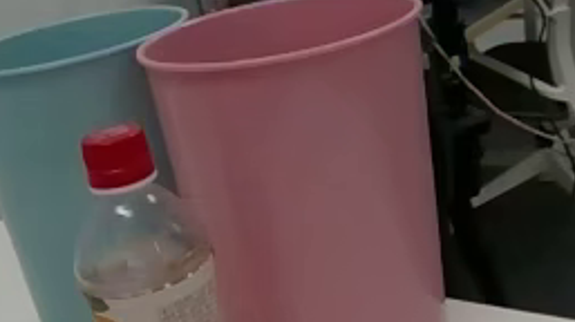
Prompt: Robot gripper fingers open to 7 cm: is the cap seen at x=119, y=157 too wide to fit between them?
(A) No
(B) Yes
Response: A

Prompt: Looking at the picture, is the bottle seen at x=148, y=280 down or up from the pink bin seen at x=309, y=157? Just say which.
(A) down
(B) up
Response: A

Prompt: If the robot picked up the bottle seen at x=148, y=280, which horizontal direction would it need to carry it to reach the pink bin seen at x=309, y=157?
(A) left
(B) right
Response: B

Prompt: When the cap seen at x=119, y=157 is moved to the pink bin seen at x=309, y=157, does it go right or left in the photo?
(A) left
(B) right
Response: B

